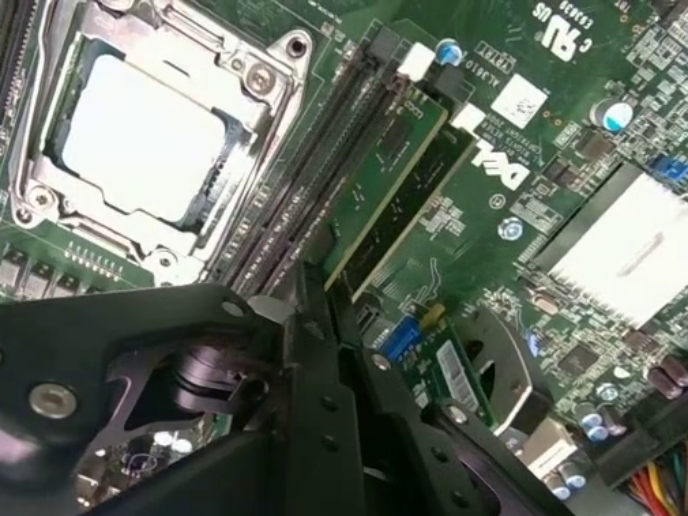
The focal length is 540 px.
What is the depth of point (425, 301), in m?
0.202
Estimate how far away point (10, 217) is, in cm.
19.1
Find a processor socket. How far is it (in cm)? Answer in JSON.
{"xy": [162, 112], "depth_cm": 16.3}
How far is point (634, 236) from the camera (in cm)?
17.2
